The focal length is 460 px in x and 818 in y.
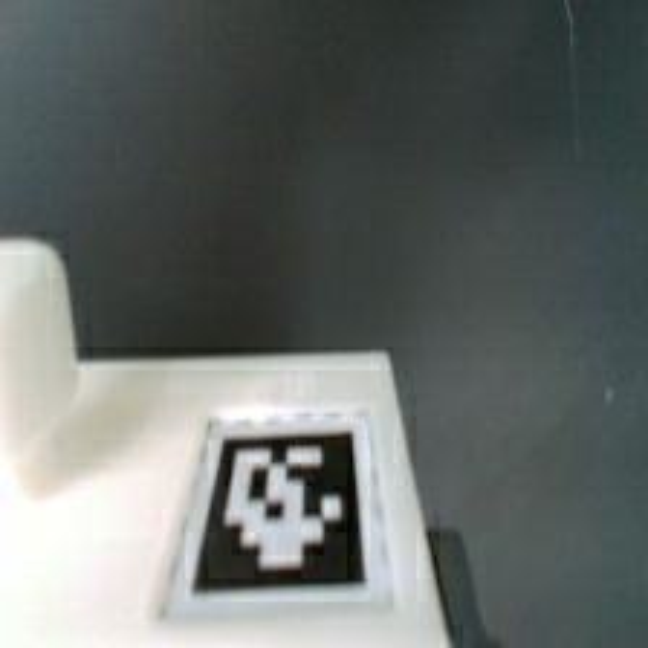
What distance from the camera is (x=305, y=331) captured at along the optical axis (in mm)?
141

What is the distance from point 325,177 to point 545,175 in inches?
2.57

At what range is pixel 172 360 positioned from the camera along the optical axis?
140 mm

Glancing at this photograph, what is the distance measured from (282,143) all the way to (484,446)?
0.282ft

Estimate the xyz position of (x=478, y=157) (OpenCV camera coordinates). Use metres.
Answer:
(0.044, -0.027, 0.134)

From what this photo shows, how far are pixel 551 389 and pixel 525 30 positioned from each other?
6.4 cm

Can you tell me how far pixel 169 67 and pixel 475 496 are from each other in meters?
0.122

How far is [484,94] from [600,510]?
9.3 centimetres

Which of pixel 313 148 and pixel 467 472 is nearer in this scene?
pixel 313 148

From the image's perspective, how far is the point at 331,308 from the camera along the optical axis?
0.459 feet

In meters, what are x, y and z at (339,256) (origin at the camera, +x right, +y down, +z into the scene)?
(0.003, -0.011, 0.137)

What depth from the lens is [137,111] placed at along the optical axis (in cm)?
12.6

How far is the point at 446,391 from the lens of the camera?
0.147 metres

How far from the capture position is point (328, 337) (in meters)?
0.142

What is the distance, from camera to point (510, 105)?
13.2 cm

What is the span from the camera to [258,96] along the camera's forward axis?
12.7 cm

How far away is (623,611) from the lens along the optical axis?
0.547 feet

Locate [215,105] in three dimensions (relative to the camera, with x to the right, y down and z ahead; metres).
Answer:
(-0.031, -0.033, 0.127)

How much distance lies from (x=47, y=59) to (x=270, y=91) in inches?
2.33

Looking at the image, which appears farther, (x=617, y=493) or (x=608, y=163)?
(x=617, y=493)

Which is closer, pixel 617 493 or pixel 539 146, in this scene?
pixel 539 146
